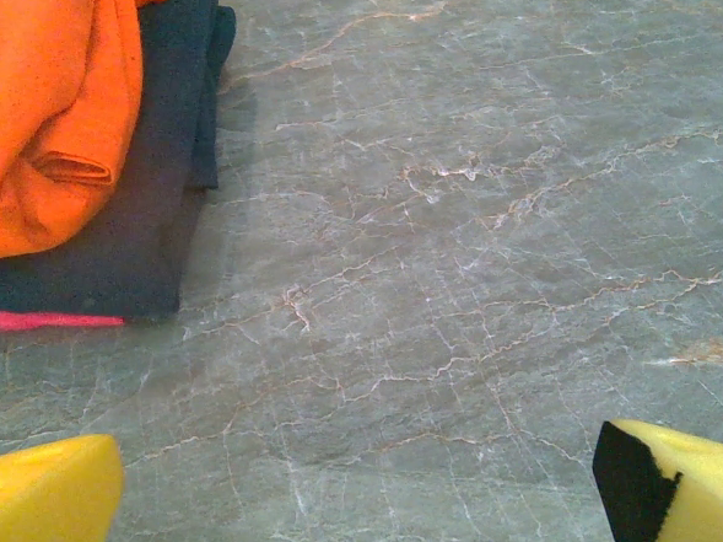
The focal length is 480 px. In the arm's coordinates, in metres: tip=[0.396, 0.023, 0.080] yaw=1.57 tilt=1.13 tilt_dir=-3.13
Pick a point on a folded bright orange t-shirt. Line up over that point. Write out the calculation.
Folded bright orange t-shirt: pixel (37, 95)
Going straight down, the gripper lands at: (366, 523)
Error right in the image ≈ -0.099 m
Error up in the image ≈ 0.105 m
Image right, in the arm's axes = (cos(yaw), sin(yaw)) = (cos(1.57), sin(1.57)) = (0.001, 1.000)
Image up, in the arm's axes = (-sin(yaw), cos(yaw)) = (-1.000, 0.001)
Move = error right × image right + error up × image up = -0.099 × (0.001, 1.000) + 0.105 × (-1.000, 0.001) = (-0.105, -0.099) m
New position = tip + move = (0.396, 0.023) + (-0.105, -0.099) = (0.291, -0.076) m
Length of the move = √((-0.105)² + (-0.099)²) = 0.144 m
Lined up before moving (within 0.02 m)? 0.144 ≥ 0.02, so no
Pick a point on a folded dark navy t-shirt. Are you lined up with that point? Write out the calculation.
Folded dark navy t-shirt: pixel (160, 205)
Going straight down, the gripper lands at: (366, 523)
Error right in the image ≈ -0.074 m
Error up in the image ≈ 0.099 m
Image right, in the arm's axes = (cos(yaw), sin(yaw)) = (cos(1.57), sin(1.57)) = (0.001, 1.000)
Image up, in the arm's axes = (-sin(yaw), cos(yaw)) = (-1.000, 0.001)
Move = error right × image right + error up × image up = -0.074 × (0.001, 1.000) + 0.099 × (-1.000, 0.001) = (-0.099, -0.074) m
New position = tip + move = (0.396, 0.023) + (-0.099, -0.074) = (0.297, -0.051) m
Length of the move = √((-0.099)² + (-0.074)²) = 0.124 m
Lined up (within 0.02 m)? 0.124 ≥ 0.02, so no
